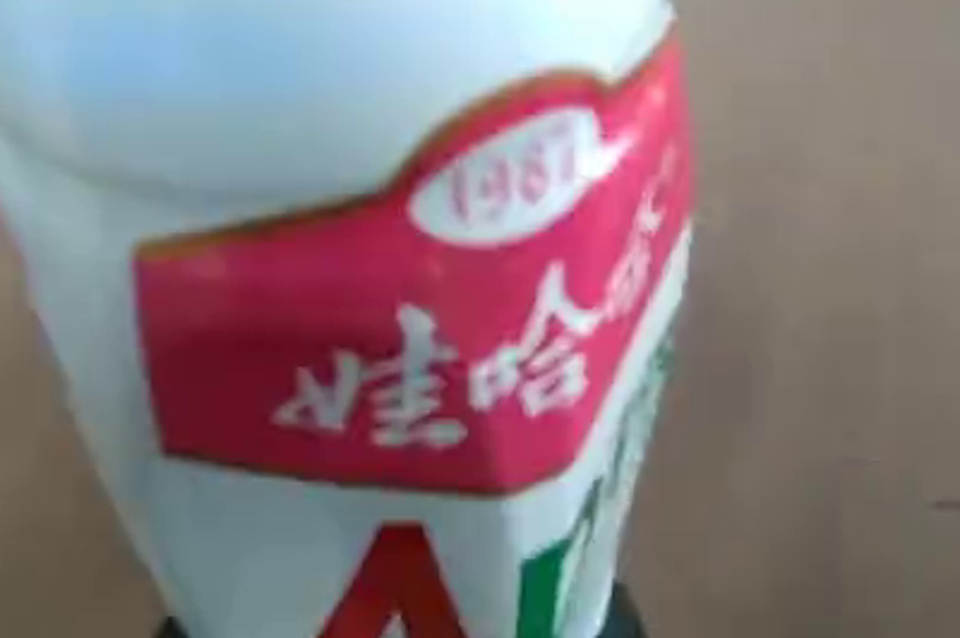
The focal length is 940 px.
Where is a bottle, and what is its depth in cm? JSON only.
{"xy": [310, 27], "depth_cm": 5.2}
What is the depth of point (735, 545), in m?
0.206
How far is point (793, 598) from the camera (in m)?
0.198
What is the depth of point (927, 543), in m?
0.206
